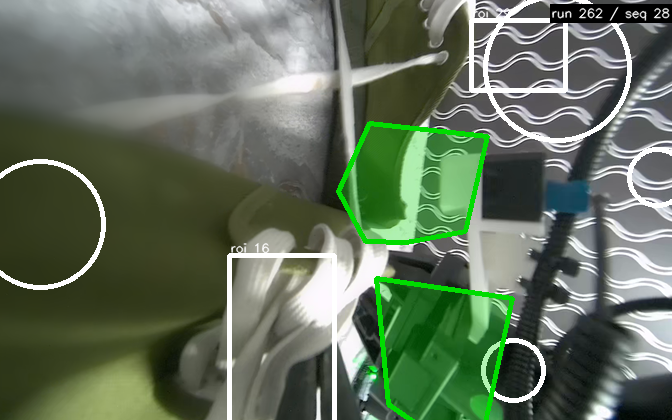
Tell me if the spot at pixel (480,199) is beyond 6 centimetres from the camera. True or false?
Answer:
True
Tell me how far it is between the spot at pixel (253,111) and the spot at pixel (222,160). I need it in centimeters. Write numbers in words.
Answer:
Three centimetres
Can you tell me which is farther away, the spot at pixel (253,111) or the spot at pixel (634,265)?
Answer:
The spot at pixel (634,265)
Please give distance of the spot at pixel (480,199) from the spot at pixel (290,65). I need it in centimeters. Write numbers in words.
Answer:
Thirteen centimetres
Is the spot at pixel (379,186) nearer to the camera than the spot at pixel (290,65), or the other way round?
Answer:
The spot at pixel (290,65)
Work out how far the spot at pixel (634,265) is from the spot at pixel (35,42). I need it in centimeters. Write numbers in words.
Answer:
Seventy-five centimetres
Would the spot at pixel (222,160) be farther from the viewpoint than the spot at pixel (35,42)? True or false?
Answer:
True
